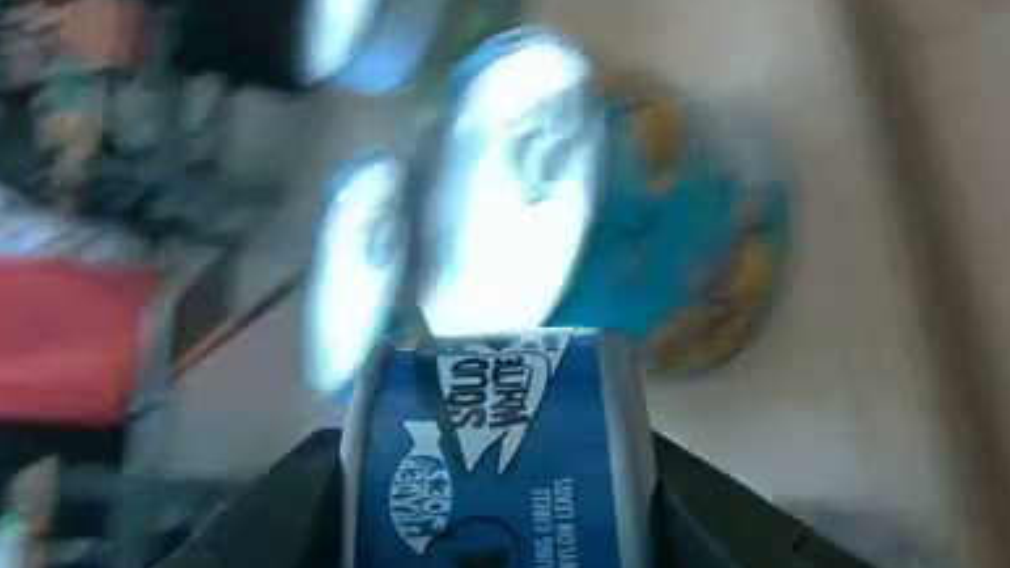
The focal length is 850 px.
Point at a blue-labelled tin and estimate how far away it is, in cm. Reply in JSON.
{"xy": [608, 215], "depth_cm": 18.0}
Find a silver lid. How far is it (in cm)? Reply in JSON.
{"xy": [357, 247], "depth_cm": 29.4}
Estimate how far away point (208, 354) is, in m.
4.026
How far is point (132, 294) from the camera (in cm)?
406.4
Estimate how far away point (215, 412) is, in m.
3.894
